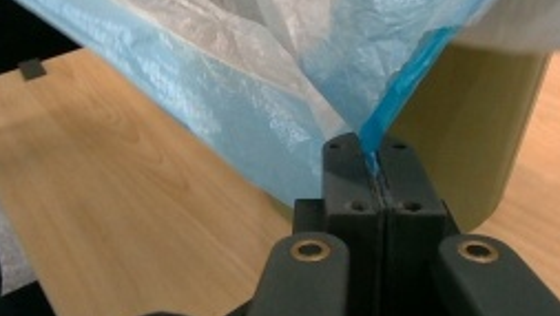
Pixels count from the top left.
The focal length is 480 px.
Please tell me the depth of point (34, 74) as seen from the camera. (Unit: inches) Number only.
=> 19.9
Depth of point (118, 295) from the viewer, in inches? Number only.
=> 10.4
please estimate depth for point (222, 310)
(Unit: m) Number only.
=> 0.248
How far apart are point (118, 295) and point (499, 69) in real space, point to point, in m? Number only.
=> 0.221
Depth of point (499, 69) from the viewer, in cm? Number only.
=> 20.1
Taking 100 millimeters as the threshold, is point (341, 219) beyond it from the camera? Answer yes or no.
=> no
